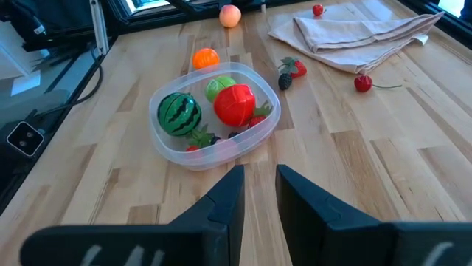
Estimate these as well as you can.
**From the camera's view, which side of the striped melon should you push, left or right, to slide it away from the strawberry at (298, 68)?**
right

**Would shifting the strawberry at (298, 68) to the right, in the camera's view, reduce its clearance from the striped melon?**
no

